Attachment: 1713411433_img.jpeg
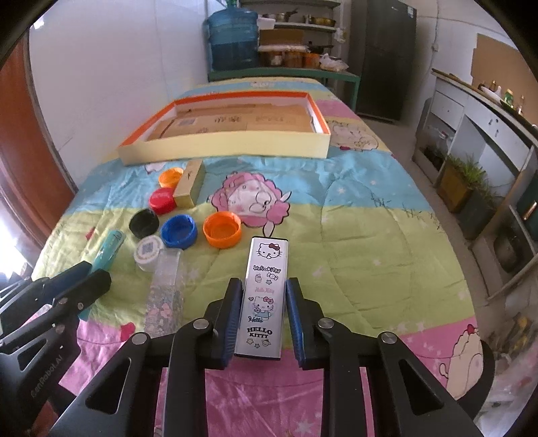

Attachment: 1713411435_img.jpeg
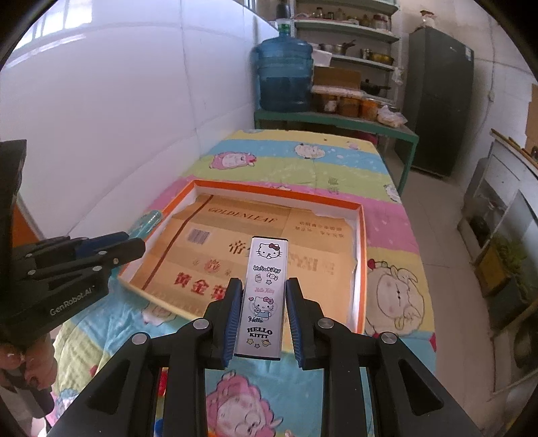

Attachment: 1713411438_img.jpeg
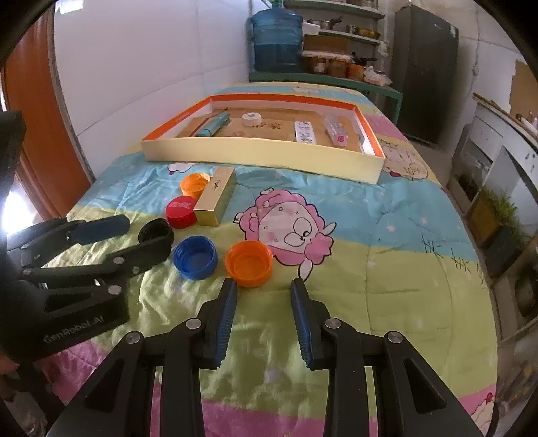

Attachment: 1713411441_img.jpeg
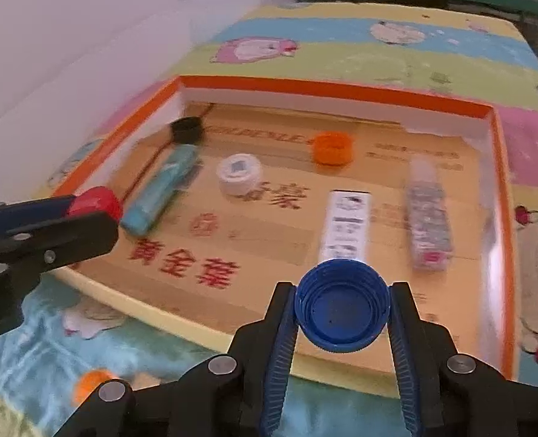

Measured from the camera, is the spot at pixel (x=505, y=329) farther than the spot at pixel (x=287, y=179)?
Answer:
no
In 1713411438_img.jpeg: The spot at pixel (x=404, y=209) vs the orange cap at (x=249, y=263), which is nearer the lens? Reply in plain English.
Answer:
The nearer one is the orange cap at (x=249, y=263).
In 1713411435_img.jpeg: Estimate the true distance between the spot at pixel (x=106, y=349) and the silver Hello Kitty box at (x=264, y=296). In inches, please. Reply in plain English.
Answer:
roughly 9.1 inches
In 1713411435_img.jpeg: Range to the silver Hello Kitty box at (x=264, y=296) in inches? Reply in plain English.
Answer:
The camera is 4.6 inches from the silver Hello Kitty box at (x=264, y=296).
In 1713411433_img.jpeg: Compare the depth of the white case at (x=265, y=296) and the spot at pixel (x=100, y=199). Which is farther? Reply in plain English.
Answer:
The spot at pixel (x=100, y=199).
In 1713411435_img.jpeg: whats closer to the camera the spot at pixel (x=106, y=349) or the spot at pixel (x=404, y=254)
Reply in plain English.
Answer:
The spot at pixel (x=106, y=349), I think.
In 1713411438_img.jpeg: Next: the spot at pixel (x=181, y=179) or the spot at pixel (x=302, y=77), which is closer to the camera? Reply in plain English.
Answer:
Should be the spot at pixel (x=181, y=179).
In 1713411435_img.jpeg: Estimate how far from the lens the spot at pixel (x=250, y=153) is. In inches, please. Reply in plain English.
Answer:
20.5 inches or so.
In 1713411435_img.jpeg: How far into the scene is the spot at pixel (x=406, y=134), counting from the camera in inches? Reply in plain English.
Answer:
I'd say 28.4 inches.
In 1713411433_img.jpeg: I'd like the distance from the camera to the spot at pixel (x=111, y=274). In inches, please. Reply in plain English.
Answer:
It's roughly 5.7 inches from the lens.
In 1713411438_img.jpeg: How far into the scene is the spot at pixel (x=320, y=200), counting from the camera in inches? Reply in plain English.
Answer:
About 7.1 inches.
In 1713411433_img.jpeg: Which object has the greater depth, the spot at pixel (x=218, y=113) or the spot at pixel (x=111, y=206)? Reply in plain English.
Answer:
I think the spot at pixel (x=218, y=113).
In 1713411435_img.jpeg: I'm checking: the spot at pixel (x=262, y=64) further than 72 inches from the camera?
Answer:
no
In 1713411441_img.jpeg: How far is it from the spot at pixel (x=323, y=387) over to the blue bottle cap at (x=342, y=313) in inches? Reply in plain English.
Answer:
Best guess: 2.6 inches.
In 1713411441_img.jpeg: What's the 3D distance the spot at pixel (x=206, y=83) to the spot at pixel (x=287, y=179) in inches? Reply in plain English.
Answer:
Just about 6.2 inches.
